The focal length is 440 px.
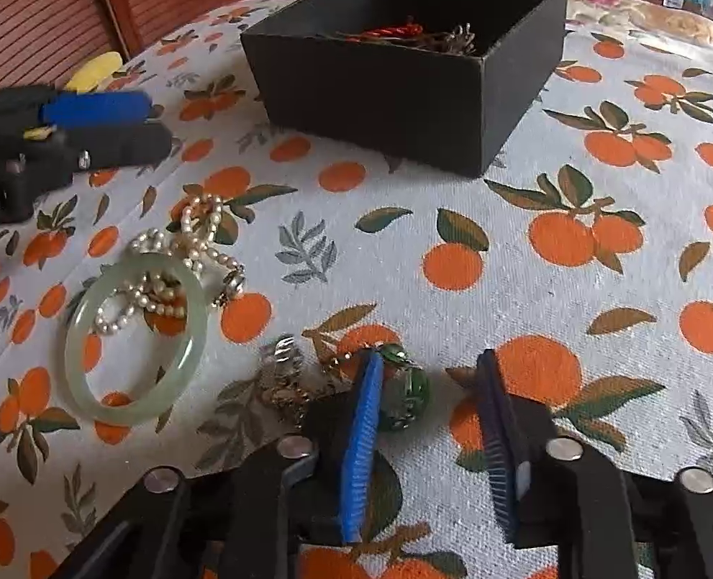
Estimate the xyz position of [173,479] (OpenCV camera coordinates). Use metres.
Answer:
(-0.035, 0.035, 0.072)

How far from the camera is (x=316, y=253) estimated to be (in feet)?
0.56

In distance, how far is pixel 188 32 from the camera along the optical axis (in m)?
0.39

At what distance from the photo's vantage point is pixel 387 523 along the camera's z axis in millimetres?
109

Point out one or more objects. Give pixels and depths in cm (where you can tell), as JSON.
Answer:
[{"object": "bed cloth", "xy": [683, 238], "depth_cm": 13.6}, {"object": "pale green bangle", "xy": [137, 346]}, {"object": "black box", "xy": [410, 87], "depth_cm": 15.6}, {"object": "pearl necklace", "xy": [194, 245]}]

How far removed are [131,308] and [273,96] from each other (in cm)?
12.4

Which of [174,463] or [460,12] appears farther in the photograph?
[460,12]

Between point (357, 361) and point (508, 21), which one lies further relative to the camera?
point (508, 21)

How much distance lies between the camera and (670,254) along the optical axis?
0.13 m

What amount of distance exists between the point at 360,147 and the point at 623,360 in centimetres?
14.8

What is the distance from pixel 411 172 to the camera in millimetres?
186

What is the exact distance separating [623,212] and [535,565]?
0.13m

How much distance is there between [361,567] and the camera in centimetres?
10.3

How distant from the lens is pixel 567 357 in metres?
0.12

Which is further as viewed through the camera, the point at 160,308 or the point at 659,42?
the point at 659,42

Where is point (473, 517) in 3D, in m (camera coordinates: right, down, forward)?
(0.029, 0.062, 0.105)

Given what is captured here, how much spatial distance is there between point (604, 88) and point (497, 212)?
12.2cm

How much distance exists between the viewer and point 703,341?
11.3cm
